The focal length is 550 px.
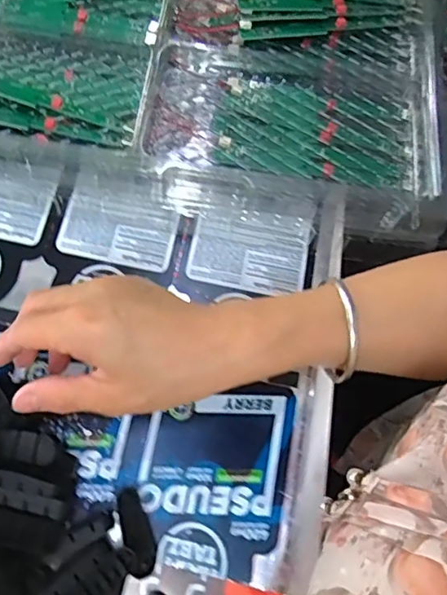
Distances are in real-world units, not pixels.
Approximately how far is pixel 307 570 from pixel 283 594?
0.019m

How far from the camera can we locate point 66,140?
0.370m

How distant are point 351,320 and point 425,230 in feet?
0.345

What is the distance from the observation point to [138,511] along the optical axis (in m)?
0.346

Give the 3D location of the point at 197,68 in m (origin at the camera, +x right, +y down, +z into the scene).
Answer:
(-0.020, -0.177, 0.404)

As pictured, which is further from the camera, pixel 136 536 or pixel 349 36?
pixel 349 36

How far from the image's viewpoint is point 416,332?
32.3 centimetres

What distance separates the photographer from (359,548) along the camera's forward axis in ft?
0.909

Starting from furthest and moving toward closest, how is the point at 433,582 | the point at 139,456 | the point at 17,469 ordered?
the point at 139,456 → the point at 17,469 → the point at 433,582

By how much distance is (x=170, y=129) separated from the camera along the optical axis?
1.270ft

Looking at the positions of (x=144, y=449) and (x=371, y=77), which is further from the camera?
(x=371, y=77)

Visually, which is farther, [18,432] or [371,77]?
[371,77]

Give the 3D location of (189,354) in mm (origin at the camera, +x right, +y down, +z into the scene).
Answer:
(-19, 28, 290)

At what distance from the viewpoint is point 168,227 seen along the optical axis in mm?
397

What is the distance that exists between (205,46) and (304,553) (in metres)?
0.356

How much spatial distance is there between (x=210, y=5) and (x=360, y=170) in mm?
187

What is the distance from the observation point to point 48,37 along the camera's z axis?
39.4 cm

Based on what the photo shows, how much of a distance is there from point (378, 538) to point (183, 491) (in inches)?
4.90

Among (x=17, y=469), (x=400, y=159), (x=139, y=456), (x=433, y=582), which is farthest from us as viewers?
(x=400, y=159)

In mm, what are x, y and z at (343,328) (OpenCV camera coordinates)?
(66, 16, 319)

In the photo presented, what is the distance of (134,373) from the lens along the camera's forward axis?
288 mm

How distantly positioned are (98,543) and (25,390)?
10.0 cm

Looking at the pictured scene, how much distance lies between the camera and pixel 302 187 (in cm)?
38.4
